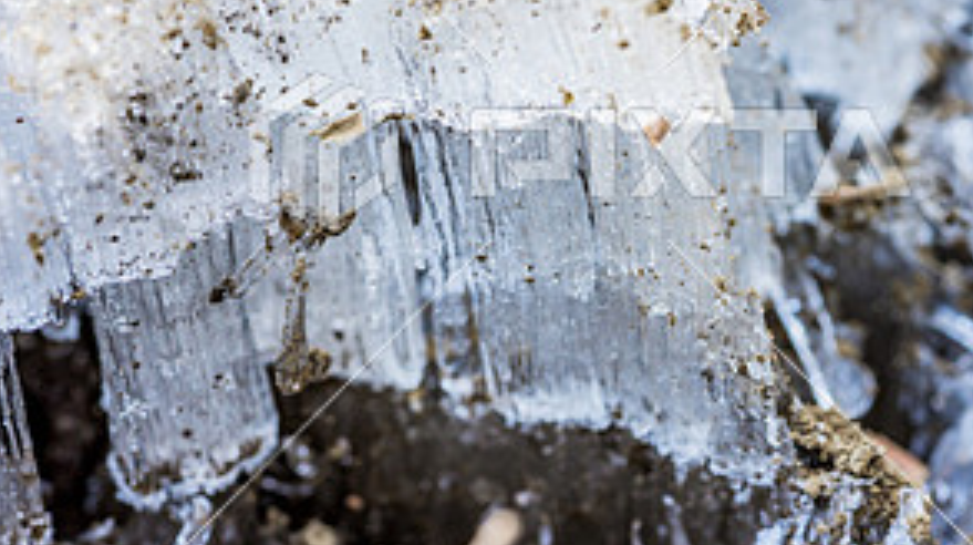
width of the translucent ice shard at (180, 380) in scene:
1.6 cm
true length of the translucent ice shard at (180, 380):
2.4 cm
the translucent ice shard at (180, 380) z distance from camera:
19.9 cm
